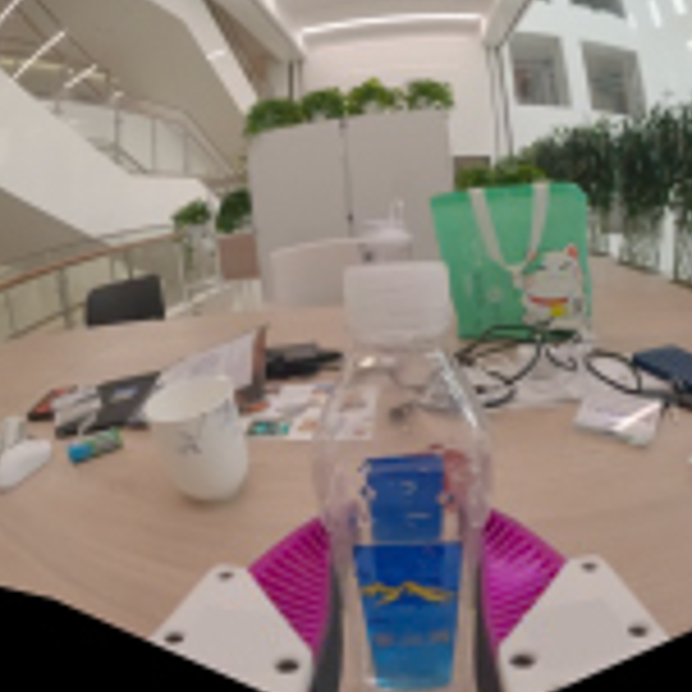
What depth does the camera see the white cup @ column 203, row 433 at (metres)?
I'd estimate 0.308 m.
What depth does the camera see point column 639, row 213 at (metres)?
I'd estimate 2.680 m.
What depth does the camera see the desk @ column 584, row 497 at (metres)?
I'd estimate 0.268 m.
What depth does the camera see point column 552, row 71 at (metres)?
I'd estimate 5.182 m.
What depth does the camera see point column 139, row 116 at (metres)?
I'd estimate 4.340 m.
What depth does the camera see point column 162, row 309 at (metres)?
I'd estimate 1.604 m.
